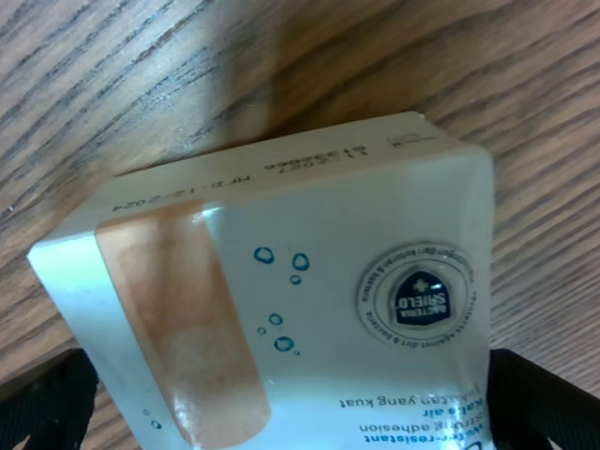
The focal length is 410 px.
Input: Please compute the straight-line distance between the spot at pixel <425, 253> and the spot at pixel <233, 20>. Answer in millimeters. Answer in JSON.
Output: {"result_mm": 62}
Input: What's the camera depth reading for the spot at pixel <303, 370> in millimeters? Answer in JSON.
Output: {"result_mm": 79}
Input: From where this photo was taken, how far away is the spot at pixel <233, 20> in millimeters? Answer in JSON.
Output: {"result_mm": 85}
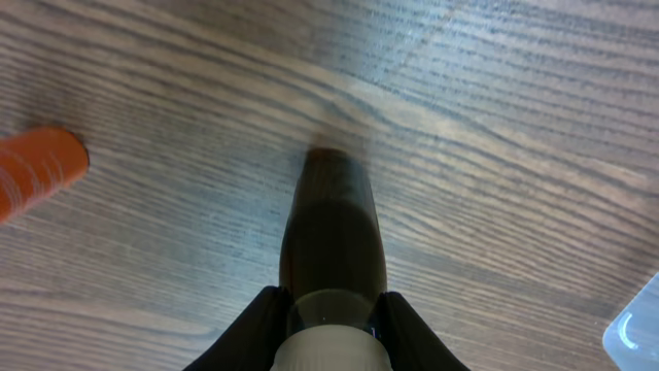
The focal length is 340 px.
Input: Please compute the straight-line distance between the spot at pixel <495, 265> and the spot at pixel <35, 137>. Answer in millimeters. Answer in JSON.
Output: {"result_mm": 224}
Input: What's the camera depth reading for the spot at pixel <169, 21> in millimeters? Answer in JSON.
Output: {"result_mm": 131}
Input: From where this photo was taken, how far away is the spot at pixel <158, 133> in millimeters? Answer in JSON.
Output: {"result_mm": 149}
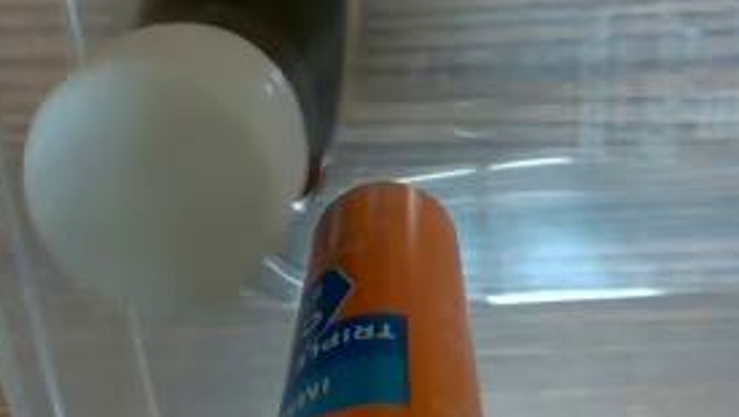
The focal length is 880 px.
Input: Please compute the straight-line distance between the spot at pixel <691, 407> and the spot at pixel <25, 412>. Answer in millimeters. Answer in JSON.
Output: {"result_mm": 183}
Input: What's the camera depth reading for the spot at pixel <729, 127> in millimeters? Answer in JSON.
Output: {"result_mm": 209}
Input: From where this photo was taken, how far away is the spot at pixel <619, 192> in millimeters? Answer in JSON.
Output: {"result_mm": 215}
